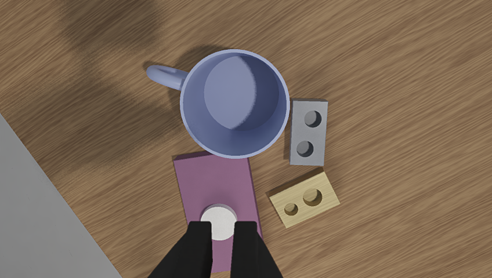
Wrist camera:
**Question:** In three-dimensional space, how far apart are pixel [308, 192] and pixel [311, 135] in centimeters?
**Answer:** Approximately 6.7 cm

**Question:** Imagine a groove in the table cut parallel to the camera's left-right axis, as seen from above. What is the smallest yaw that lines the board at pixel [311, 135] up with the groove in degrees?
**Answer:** Approximately 89 deg

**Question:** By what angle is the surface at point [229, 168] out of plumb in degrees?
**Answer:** Approximately 90 deg

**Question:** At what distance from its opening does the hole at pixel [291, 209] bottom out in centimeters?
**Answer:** Approximately 1.0 cm

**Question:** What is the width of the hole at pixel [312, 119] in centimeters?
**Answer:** Approximately 1.6 cm

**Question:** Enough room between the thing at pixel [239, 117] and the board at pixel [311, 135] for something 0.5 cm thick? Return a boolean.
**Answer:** True

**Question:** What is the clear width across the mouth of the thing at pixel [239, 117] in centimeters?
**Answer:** Approximately 7.9 cm

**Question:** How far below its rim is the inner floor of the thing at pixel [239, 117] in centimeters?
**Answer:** Approximately 8.0 cm

